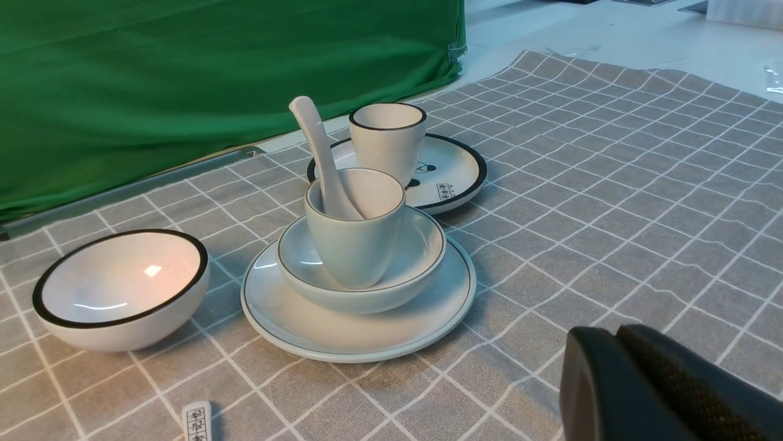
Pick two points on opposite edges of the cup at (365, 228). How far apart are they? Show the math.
Physical span ≈ 6.5 cm
Edge pixels: (309, 228), (400, 228)
Apparent span = 400 - 309 = 91 px
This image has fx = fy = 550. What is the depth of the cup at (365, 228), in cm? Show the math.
Distance from the camera = focal length × physical span / apparent span = 550 × 6.5 / 91 = 39.3 cm
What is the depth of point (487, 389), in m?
0.353
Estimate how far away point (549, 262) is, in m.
0.469
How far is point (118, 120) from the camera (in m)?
0.583
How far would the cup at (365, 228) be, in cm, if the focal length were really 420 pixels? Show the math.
Distance from the camera = focal length × physical span / apparent span = 420 × 6.5 / 91 = 30.0 cm
